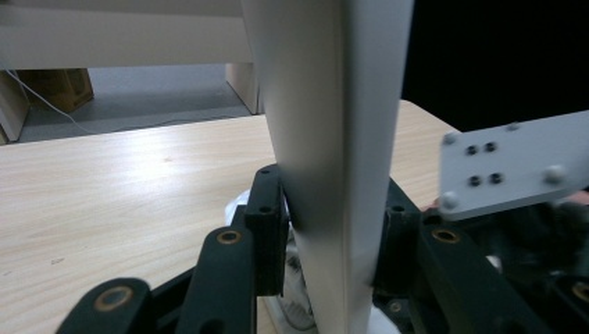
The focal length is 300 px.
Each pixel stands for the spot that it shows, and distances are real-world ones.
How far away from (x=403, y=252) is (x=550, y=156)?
77 millimetres

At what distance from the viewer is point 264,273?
0.081 meters

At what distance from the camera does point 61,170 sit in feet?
1.130

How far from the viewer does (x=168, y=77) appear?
85.77 inches

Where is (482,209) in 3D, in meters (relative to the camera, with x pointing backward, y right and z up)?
(-0.108, 0.068, -0.015)

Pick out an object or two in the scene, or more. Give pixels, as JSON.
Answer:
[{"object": "white desk lamp", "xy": [332, 139]}]

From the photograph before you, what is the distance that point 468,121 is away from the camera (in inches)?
47.38

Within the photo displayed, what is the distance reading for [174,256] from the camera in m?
0.274

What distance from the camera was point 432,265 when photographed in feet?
0.205

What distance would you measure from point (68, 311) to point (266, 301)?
14.8 centimetres

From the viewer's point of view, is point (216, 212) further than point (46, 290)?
Yes

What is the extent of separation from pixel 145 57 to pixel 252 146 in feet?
4.211

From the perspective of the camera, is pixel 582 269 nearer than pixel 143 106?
Yes

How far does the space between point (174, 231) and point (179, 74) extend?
7.284 feet

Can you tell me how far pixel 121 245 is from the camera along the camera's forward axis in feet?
0.903

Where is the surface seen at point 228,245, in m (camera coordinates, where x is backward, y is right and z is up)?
(-0.068, -0.015, -0.017)

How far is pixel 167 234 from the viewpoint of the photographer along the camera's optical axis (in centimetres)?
29.2

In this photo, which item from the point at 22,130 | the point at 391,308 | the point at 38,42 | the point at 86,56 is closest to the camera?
the point at 391,308
